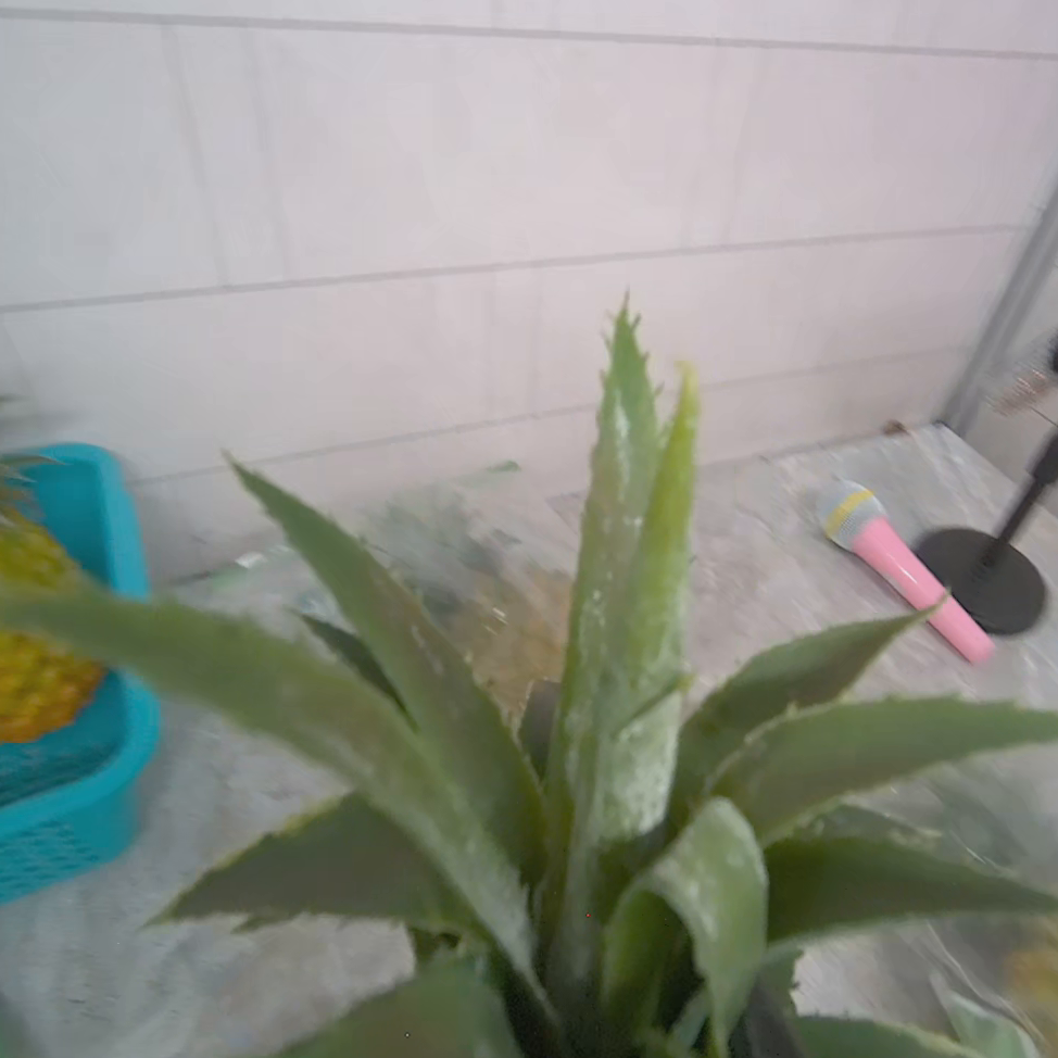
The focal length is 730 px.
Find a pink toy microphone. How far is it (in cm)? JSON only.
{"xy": [903, 568], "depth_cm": 59.0}
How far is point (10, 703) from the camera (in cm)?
39.3
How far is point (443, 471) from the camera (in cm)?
60.1
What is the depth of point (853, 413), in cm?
77.2
